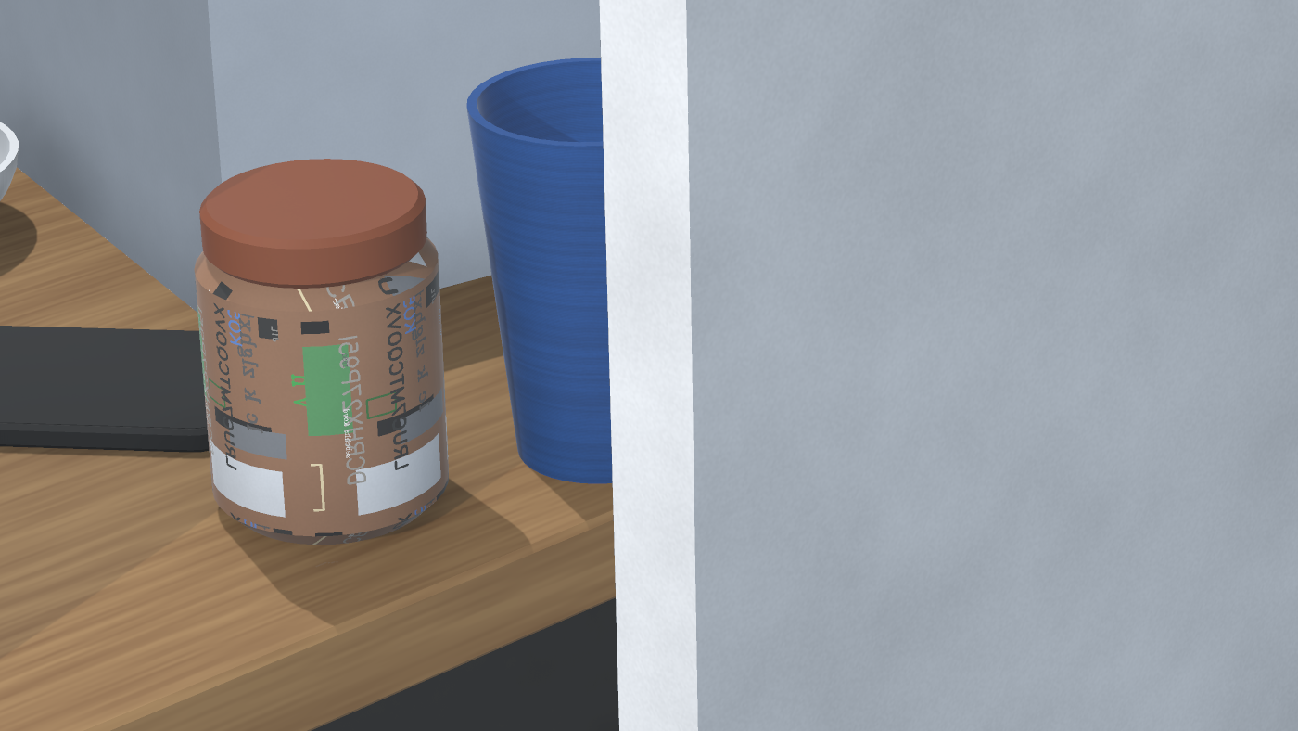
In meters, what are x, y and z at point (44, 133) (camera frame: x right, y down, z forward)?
(-0.220, -0.085, 1.265)

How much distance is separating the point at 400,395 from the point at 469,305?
0.173 meters

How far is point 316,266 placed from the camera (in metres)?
0.983

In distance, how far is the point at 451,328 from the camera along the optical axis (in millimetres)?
1161

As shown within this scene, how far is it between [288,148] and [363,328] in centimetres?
16.4

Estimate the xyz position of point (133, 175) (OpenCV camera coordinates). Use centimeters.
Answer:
(-17.7, -6.5, 119.8)

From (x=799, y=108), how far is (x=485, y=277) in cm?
66.9

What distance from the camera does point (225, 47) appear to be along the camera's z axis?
1.114 m

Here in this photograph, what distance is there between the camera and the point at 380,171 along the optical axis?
1.027m

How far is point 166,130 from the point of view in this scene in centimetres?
116.1

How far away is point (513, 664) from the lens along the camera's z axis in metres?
2.392

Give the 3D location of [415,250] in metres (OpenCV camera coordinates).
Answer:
(-0.067, -0.033, 1.003)

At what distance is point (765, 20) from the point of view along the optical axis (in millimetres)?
523

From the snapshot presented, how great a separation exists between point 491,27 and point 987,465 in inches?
23.50

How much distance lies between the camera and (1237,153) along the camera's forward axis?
24.09 inches

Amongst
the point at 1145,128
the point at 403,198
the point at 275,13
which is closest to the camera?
the point at 1145,128

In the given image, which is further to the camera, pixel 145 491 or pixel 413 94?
pixel 413 94

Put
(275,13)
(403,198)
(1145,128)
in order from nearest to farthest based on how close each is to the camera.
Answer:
1. (1145,128)
2. (403,198)
3. (275,13)

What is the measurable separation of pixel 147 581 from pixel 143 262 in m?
0.229

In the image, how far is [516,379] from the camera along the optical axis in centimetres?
105.3

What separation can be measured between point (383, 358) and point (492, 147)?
0.070 m
